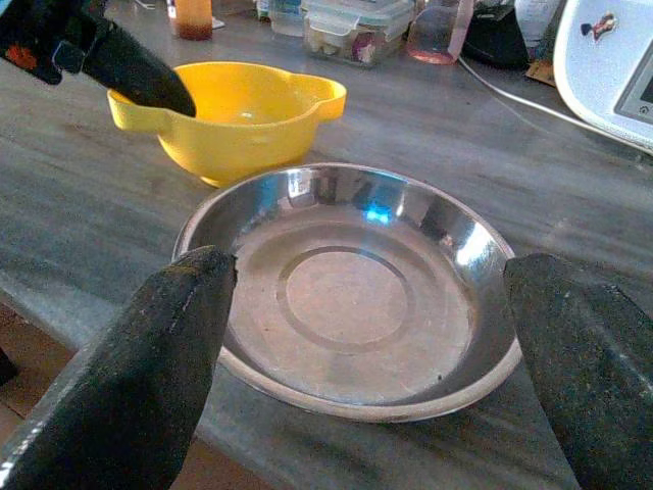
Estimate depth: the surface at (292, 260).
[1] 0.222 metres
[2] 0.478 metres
[1]

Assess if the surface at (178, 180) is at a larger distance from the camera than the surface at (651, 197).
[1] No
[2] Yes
[1]

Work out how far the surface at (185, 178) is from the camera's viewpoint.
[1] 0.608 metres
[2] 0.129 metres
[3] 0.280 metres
[3]

